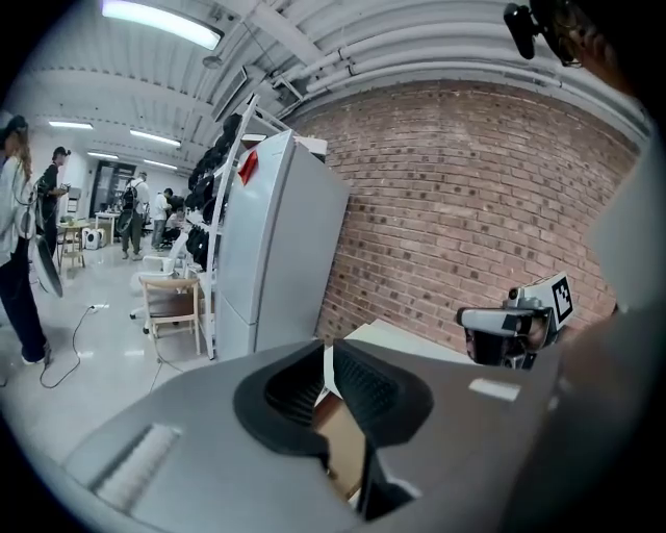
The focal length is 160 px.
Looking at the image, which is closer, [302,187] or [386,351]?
[386,351]

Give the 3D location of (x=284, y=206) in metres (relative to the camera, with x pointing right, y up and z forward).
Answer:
(-0.179, 0.238, 0.616)

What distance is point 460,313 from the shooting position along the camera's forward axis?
0.516 feet

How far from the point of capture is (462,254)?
64.8 centimetres

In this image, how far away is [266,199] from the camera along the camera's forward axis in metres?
0.557

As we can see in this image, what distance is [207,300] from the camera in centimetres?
90.8

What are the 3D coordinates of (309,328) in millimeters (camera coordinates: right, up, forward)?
(-128, -453, 1048)

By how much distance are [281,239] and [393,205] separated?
0.676 m

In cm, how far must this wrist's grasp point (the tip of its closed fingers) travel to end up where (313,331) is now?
109.7

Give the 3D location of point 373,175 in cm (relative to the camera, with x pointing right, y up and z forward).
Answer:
(30.1, 59.0, 94.1)

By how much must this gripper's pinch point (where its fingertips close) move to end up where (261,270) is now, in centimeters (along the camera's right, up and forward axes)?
(-27.9, 2.8, 50.4)

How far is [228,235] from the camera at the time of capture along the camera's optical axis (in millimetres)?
773

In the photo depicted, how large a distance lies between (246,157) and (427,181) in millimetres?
1026

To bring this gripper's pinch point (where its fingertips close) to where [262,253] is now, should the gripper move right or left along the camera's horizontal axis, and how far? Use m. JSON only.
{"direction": "left", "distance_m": 0.267}

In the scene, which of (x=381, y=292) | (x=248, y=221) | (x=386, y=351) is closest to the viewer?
(x=386, y=351)

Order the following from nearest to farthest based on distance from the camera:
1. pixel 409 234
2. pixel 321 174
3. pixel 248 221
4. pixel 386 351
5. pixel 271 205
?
1. pixel 386 351
2. pixel 271 205
3. pixel 248 221
4. pixel 321 174
5. pixel 409 234

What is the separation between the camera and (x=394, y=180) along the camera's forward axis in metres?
0.857

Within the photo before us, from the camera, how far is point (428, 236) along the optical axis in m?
0.753

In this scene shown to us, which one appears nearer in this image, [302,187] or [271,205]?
[271,205]

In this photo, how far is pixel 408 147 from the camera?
795mm

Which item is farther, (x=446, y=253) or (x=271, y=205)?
(x=446, y=253)

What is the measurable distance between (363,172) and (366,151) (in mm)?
176

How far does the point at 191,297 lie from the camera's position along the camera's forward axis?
41.76 inches

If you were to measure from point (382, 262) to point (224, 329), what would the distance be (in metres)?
1.044

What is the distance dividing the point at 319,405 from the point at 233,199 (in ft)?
3.434

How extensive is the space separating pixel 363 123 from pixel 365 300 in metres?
1.341

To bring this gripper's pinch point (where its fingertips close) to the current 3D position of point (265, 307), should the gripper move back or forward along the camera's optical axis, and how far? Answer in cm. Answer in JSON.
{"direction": "forward", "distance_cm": 57.7}
